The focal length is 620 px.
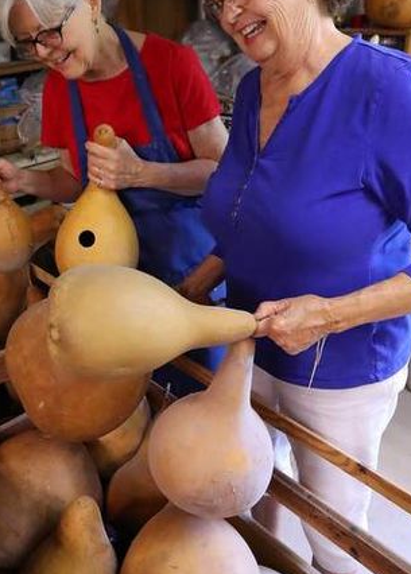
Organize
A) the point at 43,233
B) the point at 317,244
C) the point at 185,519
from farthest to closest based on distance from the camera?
1. the point at 43,233
2. the point at 317,244
3. the point at 185,519

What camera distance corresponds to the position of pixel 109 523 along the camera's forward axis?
0.94 meters

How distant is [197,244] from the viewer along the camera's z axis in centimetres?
134

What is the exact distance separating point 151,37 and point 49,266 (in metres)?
0.54

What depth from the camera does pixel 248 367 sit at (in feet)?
2.46

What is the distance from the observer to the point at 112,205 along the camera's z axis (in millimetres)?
1010

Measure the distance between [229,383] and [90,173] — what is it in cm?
45

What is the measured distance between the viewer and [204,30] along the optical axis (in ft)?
10.3

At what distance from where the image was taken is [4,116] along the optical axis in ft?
8.50

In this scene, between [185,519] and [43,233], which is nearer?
[185,519]

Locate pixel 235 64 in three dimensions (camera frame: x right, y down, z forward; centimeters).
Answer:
(14, -106, 298)

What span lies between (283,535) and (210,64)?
2.28m

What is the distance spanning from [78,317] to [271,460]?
1.00ft

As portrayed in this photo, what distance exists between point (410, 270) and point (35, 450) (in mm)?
595

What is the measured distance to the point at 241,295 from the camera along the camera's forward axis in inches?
42.1

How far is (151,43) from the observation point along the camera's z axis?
1223 millimetres

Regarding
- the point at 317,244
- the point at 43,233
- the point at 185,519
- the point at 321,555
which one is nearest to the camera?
the point at 185,519

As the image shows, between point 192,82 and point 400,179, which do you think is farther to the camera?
point 192,82

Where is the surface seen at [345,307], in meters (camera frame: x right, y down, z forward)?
(0.18, 0.03, 0.82)

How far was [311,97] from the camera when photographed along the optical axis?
0.90m

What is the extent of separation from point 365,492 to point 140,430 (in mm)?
415

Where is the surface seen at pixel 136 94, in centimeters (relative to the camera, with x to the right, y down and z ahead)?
(-14, -38, 121)

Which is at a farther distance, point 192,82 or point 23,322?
point 192,82
